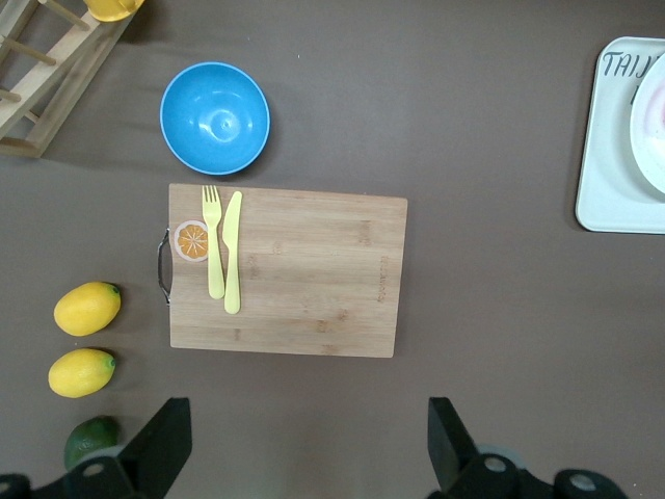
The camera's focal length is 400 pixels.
### How far does the orange at (190, 238) sit to either side of the jaws? Reply in plain English.
About 192 mm left, I think.

### Along the approach direction, how far is the orange at (190, 238) past the fingertips? Reply in plain English.
Looks like 399 mm.

